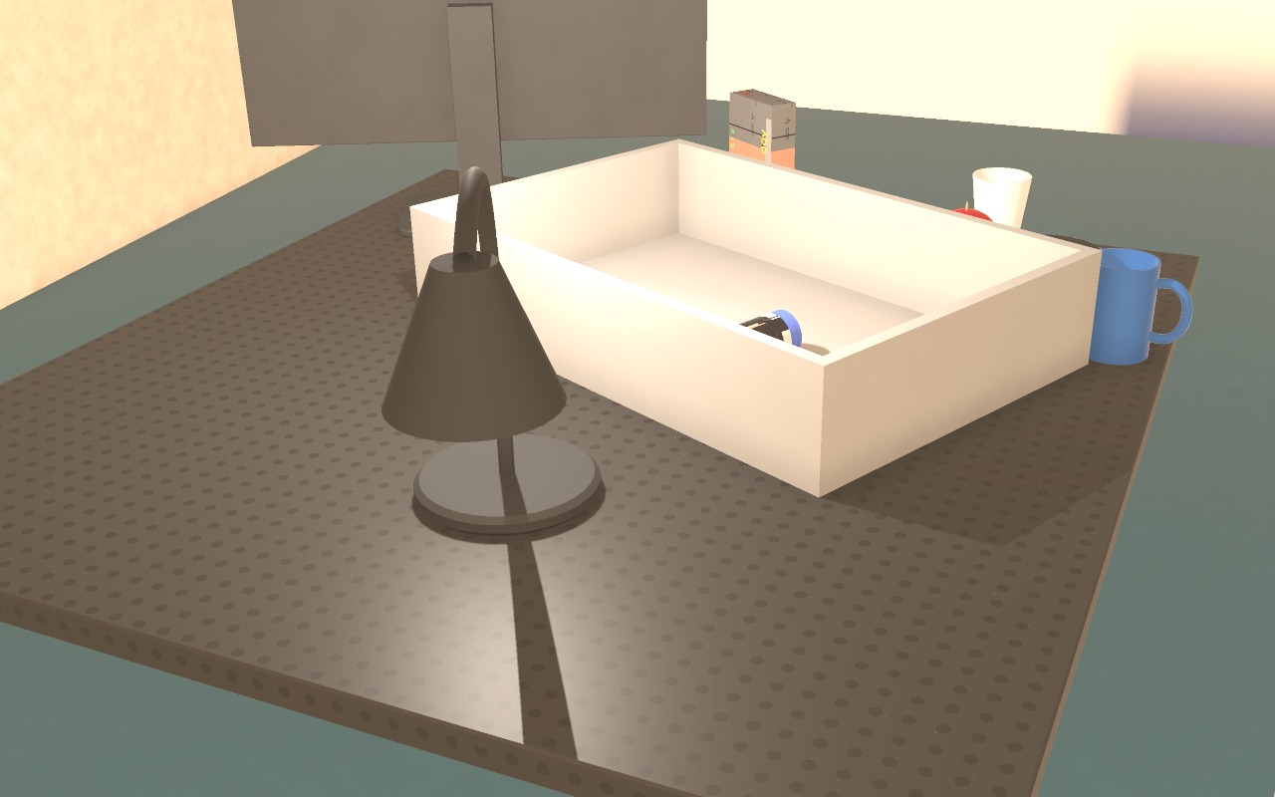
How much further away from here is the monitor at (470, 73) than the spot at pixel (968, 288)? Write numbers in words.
Thirty centimetres.
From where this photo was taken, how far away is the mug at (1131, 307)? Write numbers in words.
One hundred thirty-nine centimetres.
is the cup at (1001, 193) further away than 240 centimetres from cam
No.
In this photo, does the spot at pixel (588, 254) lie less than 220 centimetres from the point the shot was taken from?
Yes.
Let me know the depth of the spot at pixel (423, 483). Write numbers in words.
One hundred eighteen centimetres.
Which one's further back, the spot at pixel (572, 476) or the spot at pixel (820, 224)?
The spot at pixel (820, 224).
